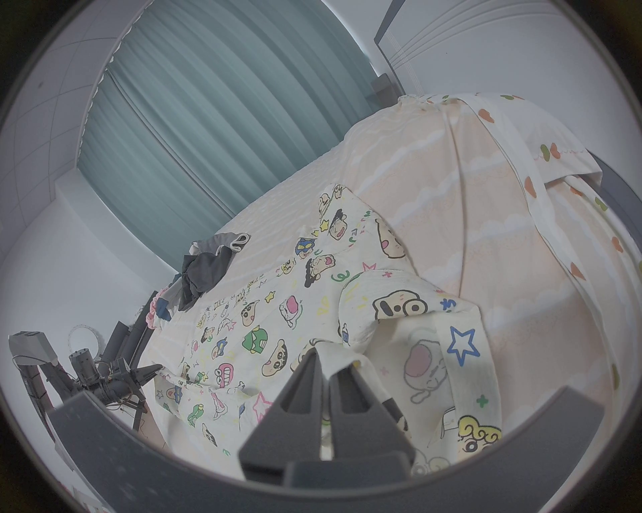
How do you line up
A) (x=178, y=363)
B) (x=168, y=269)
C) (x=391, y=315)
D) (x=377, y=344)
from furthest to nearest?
1. (x=168, y=269)
2. (x=178, y=363)
3. (x=377, y=344)
4. (x=391, y=315)

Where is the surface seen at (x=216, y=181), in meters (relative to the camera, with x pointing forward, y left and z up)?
(1.393, 0.976, 0.708)

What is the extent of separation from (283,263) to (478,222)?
1.038 ft

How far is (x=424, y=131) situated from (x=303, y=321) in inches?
11.61

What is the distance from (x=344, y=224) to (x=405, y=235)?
80mm

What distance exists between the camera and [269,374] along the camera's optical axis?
18.6 cm

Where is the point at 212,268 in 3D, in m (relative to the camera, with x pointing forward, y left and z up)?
(0.571, 0.393, -0.041)

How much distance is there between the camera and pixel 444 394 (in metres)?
0.084

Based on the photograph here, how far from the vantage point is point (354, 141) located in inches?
16.36

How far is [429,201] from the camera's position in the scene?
0.154 metres

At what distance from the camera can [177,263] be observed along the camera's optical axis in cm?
209.4

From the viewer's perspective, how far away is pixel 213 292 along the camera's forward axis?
0.523 m

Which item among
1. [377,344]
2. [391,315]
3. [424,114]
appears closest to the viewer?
[391,315]

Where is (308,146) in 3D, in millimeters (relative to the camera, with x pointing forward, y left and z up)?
(1234, 92, 880)

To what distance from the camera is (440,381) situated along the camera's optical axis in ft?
0.298

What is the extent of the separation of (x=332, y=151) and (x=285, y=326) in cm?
94.8

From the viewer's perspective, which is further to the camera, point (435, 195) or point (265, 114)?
point (265, 114)

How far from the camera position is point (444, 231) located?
0.137 m

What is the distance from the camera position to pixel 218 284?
21.39 inches

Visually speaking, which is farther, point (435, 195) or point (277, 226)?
point (277, 226)

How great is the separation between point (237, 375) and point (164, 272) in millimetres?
2836

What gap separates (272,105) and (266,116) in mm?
91
